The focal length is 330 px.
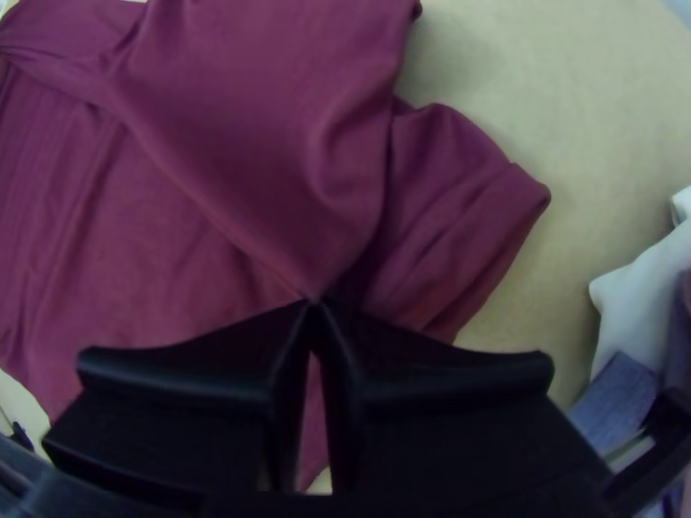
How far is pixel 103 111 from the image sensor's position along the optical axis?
5.78 inches

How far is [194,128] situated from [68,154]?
114 millimetres

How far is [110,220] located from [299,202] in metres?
0.118

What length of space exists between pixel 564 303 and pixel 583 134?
0.277ft

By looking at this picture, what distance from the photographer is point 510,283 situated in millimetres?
138

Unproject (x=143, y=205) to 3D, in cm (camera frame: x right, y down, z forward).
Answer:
(-10.7, -2.6, 15.0)

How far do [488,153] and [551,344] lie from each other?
98 millimetres

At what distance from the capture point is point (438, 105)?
122 mm

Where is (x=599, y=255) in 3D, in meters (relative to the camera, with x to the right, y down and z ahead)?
(0.128, 0.003, 0.130)

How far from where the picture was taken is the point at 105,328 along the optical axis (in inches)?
6.32

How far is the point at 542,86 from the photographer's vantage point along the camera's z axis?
12.8 centimetres

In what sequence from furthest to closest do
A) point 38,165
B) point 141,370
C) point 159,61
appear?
point 38,165 → point 159,61 → point 141,370

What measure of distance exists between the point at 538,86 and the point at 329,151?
113 mm

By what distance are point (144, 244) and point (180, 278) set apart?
0.030 meters

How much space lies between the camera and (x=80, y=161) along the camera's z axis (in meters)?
0.152

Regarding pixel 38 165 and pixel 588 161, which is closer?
pixel 588 161

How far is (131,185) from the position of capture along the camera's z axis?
15.0 centimetres

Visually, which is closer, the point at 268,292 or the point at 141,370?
the point at 141,370

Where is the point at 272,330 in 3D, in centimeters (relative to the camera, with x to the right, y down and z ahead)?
(-1.6, 1.6, 7.1)

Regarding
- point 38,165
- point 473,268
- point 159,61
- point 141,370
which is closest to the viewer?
point 141,370

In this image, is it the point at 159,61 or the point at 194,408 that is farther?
the point at 159,61

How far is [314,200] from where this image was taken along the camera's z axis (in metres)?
0.131

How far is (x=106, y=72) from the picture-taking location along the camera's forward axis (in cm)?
13.6
